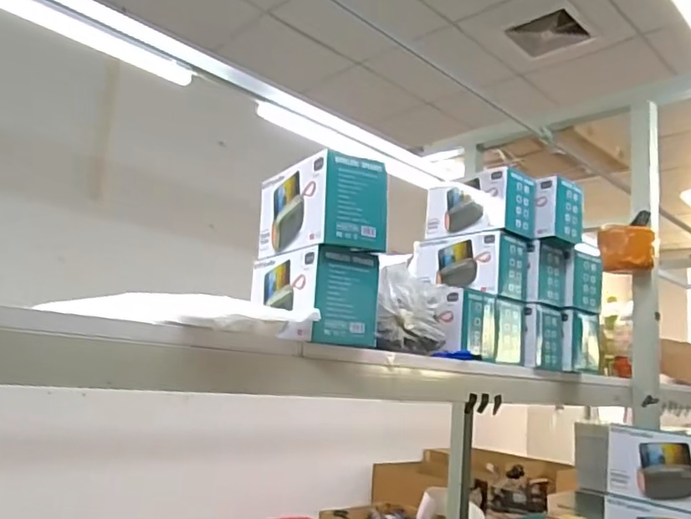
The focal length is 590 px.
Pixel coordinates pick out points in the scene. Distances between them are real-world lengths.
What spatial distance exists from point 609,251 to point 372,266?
0.73m

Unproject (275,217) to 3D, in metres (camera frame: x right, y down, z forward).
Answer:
(-0.088, -0.053, 0.745)

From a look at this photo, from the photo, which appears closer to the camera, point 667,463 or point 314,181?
point 314,181

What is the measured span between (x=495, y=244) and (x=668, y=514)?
47.4cm

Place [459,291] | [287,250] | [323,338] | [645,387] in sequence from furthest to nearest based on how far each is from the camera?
[645,387]
[459,291]
[287,250]
[323,338]

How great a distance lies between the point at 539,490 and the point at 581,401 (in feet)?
4.92

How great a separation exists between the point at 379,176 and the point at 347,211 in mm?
61

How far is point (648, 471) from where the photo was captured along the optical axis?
90.5 centimetres

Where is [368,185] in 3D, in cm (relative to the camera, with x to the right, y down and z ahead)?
(2.6, -8.4, 66.7)

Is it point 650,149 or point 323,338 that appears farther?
point 650,149

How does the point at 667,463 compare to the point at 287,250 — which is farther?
the point at 667,463

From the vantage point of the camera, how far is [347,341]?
2.134ft

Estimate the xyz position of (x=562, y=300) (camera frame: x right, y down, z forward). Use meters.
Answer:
(0.377, 0.072, 1.027)

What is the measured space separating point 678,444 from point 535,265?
1.116 feet

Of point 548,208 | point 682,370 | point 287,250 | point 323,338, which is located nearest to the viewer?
point 323,338

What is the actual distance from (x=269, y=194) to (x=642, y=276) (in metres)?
0.89

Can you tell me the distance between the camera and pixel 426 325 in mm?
774

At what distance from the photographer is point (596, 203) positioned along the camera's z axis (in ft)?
6.52

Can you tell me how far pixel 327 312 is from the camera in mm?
632

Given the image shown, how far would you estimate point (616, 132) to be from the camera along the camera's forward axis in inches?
68.15

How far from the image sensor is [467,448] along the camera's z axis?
1.52 m

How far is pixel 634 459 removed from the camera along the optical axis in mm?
928

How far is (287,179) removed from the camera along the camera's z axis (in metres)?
0.72
